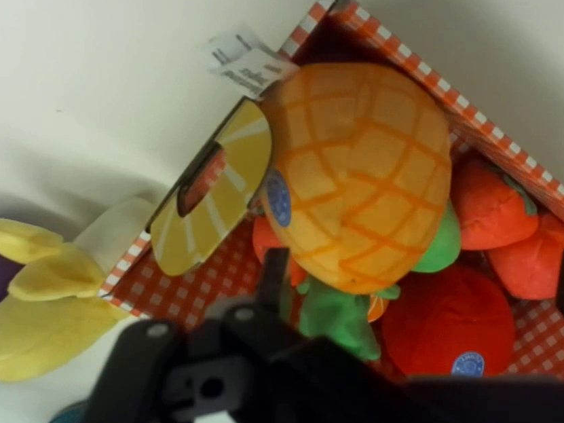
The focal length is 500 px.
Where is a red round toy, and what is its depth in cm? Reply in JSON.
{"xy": [449, 320], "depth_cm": 29.2}
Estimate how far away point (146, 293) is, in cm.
24.3
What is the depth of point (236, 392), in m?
0.12
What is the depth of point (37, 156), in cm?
31.0
